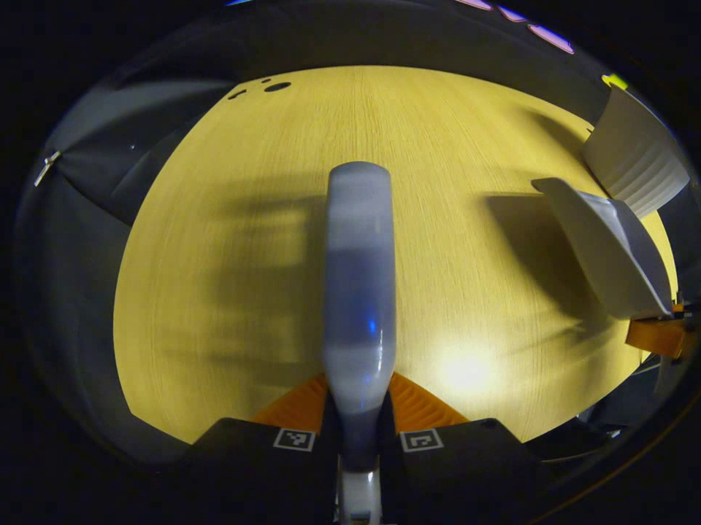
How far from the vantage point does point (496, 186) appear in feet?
0.61

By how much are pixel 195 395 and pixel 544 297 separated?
1.071 ft

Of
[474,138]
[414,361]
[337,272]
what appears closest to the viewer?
[337,272]

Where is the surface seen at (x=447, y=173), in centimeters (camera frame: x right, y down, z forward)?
(9.1, -9.7, 19.5)

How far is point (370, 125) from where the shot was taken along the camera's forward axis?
22.5 cm

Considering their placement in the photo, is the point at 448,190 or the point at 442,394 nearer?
the point at 442,394

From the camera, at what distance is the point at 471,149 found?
20.5 centimetres

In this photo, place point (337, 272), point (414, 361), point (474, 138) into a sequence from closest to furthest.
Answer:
point (337, 272), point (414, 361), point (474, 138)

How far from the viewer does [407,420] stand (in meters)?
0.07

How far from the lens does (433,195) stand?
18.7 centimetres

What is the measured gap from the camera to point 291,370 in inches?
5.84

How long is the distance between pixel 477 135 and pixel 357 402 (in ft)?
1.03

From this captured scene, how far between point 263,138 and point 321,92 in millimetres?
140

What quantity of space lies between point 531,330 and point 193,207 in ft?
1.16

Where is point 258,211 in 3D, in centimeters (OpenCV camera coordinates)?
(-8.3, -5.2, 19.4)

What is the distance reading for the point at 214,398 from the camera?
0.465ft

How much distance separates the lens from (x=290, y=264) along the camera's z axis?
174 mm

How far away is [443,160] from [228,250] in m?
0.23

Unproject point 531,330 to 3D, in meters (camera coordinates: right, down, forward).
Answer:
(0.149, 0.064, 0.142)

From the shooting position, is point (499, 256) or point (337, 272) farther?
point (499, 256)

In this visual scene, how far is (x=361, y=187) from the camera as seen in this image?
0.12m

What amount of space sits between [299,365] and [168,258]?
179 millimetres
